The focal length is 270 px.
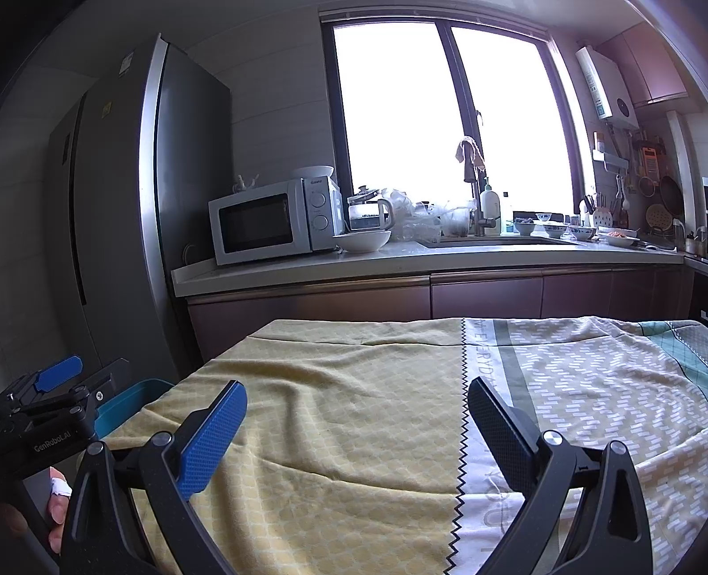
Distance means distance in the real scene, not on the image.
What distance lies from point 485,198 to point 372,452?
1.172m

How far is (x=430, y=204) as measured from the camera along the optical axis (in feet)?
3.780

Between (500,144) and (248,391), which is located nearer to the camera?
(248,391)

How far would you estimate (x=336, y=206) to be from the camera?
0.911 meters

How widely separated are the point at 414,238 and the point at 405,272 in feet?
1.456

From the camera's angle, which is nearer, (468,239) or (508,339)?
(508,339)

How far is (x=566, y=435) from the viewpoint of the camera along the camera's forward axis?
6.12 inches

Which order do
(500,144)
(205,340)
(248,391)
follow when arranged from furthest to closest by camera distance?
(500,144) → (205,340) → (248,391)

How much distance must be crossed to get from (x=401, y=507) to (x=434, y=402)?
0.411 ft

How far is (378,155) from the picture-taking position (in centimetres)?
124.4

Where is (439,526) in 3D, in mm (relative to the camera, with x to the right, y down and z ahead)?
(54, 149, 115)

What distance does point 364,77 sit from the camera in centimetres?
113.9

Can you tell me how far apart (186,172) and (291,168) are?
0.501 m

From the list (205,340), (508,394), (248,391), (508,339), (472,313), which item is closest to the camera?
(508,394)

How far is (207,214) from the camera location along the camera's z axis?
0.953 metres

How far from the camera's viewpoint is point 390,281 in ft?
2.201

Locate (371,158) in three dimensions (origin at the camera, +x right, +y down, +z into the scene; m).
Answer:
(0.087, -0.644, 1.251)

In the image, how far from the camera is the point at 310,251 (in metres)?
0.864

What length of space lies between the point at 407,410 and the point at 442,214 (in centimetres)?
102.8

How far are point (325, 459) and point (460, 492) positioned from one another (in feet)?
0.361

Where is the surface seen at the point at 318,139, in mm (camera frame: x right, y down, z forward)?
(-162, -695, 1131)

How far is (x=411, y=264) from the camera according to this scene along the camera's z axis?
0.660 metres

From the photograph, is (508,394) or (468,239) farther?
(468,239)
